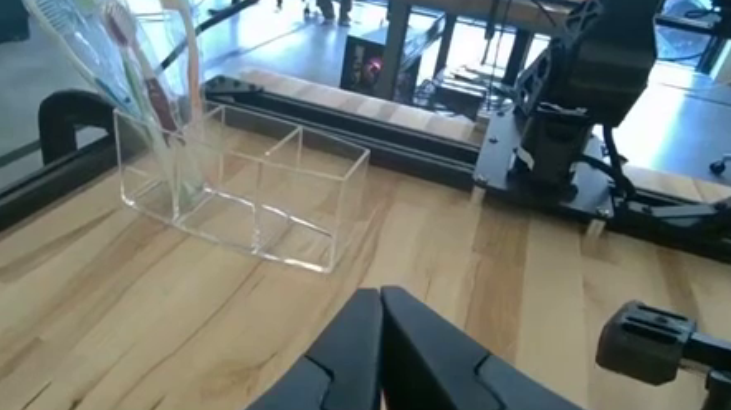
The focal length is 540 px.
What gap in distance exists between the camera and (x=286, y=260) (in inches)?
15.25

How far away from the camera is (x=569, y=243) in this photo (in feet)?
1.548

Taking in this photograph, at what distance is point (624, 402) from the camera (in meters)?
0.325

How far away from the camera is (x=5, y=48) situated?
2913mm

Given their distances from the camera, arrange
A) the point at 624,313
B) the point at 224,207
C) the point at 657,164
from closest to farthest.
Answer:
the point at 624,313, the point at 224,207, the point at 657,164

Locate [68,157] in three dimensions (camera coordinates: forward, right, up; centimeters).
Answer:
(43.6, -25.1, 4.0)

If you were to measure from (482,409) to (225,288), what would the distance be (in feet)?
1.031

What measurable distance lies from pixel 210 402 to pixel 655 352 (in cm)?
21.8

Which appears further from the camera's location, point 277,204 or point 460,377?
point 277,204

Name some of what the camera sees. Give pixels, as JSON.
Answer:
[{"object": "clear holder", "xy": [235, 177]}]

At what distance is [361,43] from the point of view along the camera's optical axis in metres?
2.308

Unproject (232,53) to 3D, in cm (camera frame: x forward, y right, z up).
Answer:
(314.3, -79.5, 89.9)

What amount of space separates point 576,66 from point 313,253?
0.841ft

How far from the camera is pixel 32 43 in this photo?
3.051 m

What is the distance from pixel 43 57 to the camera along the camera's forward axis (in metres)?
2.899

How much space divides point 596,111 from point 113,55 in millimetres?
378

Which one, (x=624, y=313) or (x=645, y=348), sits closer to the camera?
(x=645, y=348)

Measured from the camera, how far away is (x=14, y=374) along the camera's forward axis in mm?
269
